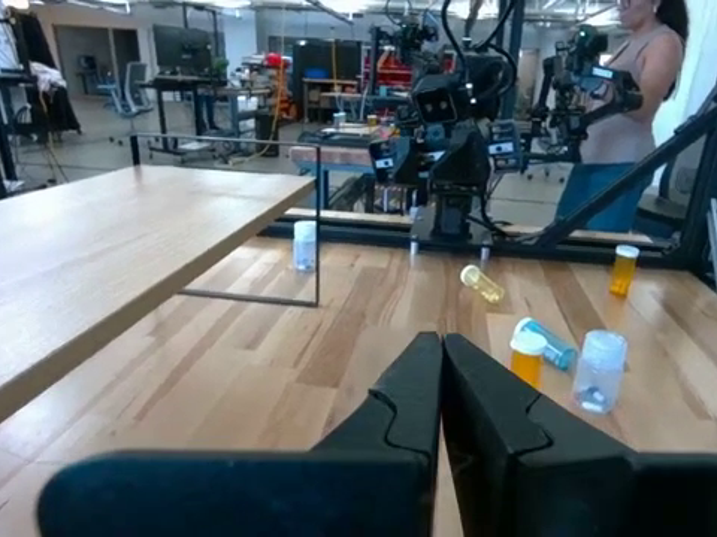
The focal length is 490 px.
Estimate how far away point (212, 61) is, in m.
3.580
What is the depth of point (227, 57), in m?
3.623
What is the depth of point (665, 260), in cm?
72.5
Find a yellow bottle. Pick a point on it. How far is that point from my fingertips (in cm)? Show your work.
Where the fingertips would meet: at (448, 357), depth ≈ 11.0 cm
Yellow bottle: at (475, 278), depth ≈ 61.3 cm
Forward = object depth - fingertip depth = 61.3 - 11.0 = 50.3 cm
Right of the fingertips ≈ 8.1 cm
Down from the fingertips ≈ -1.2 cm
Total distance = √(forward² + right² + down²) = √(50.3² + 8.1² + (-1.2)²) = 51.0 cm
